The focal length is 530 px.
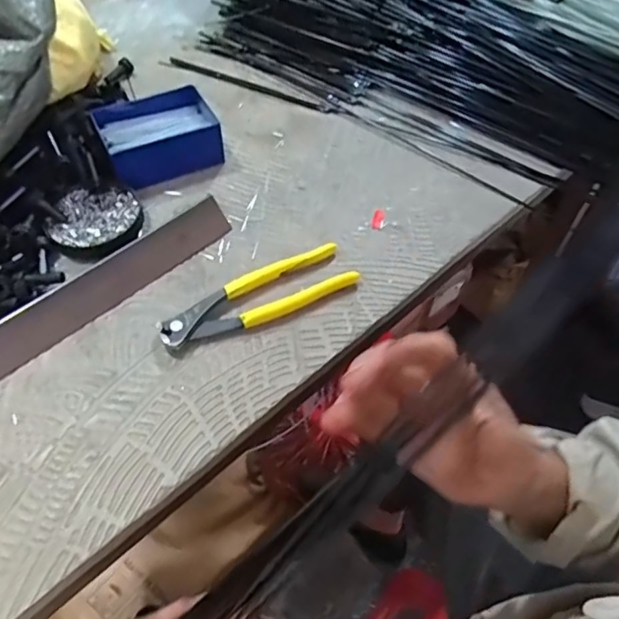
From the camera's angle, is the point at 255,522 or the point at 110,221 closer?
the point at 110,221

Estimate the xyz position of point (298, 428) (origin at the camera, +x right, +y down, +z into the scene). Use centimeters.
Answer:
(-2.2, 23.8, 106.5)

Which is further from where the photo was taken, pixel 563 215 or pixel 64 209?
pixel 563 215

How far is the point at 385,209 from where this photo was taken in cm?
50.7

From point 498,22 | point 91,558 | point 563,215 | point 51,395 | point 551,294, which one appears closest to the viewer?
point 91,558

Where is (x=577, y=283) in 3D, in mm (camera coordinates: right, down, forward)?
(590, -56, 1168)

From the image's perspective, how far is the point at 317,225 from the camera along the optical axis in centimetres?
49.5

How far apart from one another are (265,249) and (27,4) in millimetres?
267

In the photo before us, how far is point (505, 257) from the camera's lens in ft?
4.177

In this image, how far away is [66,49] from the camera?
0.527 metres

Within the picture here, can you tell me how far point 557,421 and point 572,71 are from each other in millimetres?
1138

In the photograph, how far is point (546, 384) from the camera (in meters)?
1.437

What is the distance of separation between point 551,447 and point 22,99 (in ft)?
1.598

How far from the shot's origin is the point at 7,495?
13.63 inches

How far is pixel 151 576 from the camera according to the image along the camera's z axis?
0.941 m

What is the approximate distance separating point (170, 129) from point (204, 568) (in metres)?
0.752

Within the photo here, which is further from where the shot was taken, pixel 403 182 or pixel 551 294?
pixel 551 294

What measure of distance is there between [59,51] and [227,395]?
38.9 cm

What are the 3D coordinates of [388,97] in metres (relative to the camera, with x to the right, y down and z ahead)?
(0.092, -0.247, 0.619)

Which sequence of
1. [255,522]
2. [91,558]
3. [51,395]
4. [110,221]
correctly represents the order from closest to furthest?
[91,558]
[51,395]
[110,221]
[255,522]

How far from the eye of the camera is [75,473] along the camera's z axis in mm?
354

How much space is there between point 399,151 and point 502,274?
0.791 meters

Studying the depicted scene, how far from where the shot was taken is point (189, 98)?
0.559m
